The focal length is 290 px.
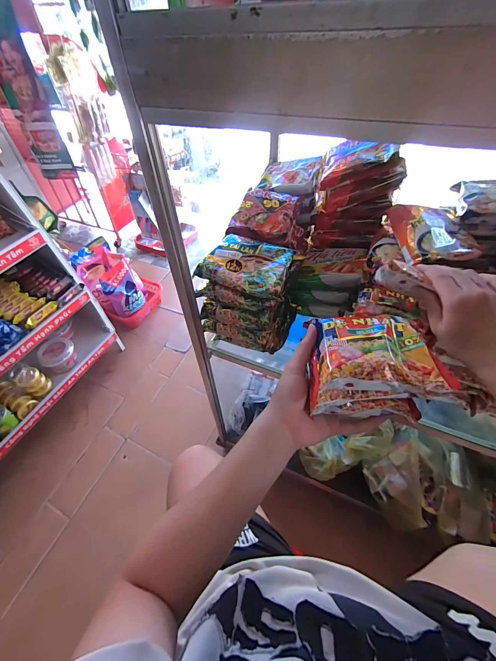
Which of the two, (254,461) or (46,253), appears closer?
(254,461)

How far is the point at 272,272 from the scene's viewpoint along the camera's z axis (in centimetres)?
49.7

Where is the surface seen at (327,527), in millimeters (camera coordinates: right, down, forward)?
(252, 631, 1005)

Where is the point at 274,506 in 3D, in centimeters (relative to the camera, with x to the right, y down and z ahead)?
(8.7, 58.7, 103.0)

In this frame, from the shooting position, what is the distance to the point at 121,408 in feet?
4.417

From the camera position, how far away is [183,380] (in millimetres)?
1398

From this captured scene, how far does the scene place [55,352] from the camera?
1.228 m

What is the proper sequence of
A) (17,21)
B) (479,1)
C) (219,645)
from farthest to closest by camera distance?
(17,21), (219,645), (479,1)

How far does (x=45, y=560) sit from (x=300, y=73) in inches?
57.96

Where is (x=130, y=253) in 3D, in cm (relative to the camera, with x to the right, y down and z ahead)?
(-91.9, -60.7, 222.5)

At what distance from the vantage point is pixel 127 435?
4.106ft

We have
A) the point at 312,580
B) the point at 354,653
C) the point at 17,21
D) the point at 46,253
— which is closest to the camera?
the point at 354,653

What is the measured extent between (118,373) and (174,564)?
126.2 centimetres

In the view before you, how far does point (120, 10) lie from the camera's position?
0.767ft

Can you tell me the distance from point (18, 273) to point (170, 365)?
0.752 metres

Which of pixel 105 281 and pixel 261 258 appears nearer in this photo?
pixel 261 258

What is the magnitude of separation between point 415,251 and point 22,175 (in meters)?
2.510

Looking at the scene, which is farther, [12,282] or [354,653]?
[12,282]

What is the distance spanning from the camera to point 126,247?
7.207 ft

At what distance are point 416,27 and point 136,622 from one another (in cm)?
55.7

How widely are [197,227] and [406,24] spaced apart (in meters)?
2.458

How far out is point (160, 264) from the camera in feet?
7.613

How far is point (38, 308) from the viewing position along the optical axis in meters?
1.044
